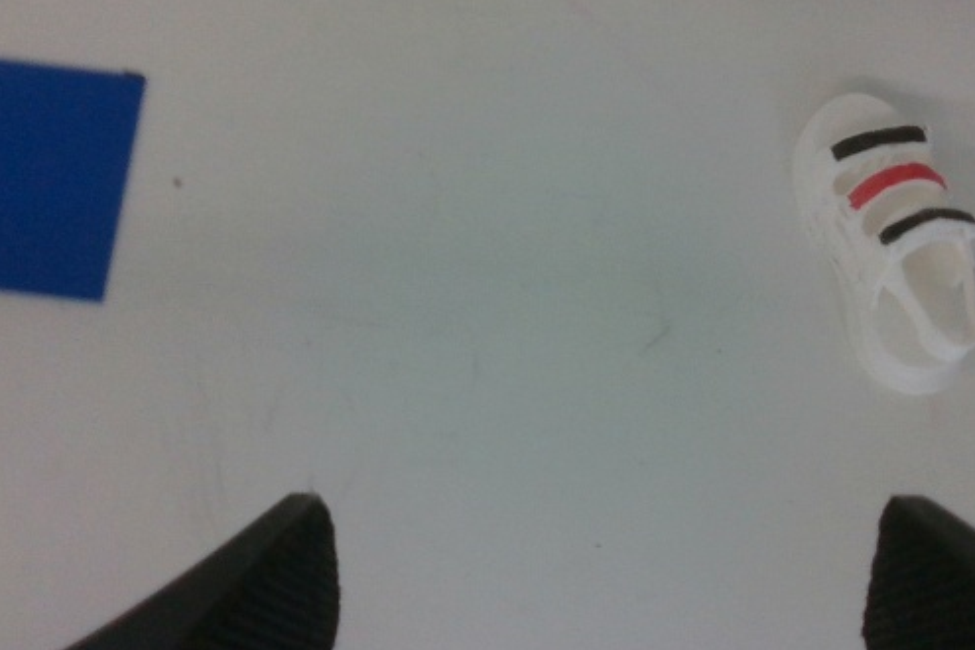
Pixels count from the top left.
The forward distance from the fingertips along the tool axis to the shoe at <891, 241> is 9 inches.
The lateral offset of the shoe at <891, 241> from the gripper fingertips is 5 inches to the right.
